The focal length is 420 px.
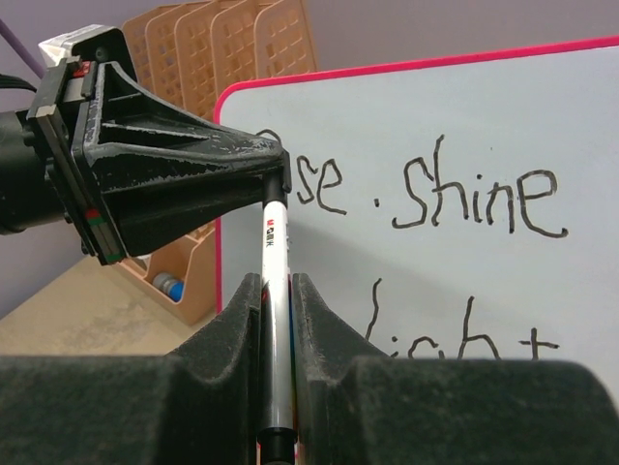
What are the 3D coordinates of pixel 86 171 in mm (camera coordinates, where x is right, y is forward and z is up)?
(-87, 159, 24)

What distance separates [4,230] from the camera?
18.9 centimetres

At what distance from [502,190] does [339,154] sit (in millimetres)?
107

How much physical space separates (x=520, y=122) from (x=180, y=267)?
0.433 m

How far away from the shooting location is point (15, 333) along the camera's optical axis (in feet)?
1.875

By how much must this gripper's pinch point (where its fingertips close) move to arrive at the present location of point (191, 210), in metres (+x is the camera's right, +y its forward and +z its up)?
(-0.042, 0.038, 0.028)

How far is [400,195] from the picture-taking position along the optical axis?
0.939ft

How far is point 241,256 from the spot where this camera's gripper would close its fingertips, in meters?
0.191

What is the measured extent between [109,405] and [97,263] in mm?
704

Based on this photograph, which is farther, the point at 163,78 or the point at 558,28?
the point at 163,78

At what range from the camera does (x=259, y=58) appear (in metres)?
0.468

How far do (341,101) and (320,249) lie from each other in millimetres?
105

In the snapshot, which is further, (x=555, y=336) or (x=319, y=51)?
(x=319, y=51)

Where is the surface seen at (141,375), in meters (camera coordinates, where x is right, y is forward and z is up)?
(-0.013, 0.032, -0.011)

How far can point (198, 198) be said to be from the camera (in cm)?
18.5

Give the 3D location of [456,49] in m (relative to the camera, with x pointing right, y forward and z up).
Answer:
(0.221, 0.653, 0.276)

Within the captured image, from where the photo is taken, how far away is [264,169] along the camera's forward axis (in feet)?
0.607

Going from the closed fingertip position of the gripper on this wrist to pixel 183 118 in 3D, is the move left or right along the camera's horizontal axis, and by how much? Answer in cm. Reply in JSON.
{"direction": "left", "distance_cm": 5.0}

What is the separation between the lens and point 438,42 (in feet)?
2.172

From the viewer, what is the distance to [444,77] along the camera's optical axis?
27.1 centimetres

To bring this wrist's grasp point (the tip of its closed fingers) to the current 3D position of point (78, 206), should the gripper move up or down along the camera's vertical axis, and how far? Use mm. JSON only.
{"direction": "up", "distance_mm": 29}

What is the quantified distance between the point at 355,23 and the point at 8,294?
0.726 meters

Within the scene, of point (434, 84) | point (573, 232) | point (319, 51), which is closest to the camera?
point (573, 232)

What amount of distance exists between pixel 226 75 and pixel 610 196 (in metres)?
0.438

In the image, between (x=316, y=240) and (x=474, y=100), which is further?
(x=316, y=240)

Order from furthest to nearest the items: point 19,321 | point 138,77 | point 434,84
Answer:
1. point 138,77
2. point 19,321
3. point 434,84

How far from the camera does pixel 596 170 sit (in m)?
0.246
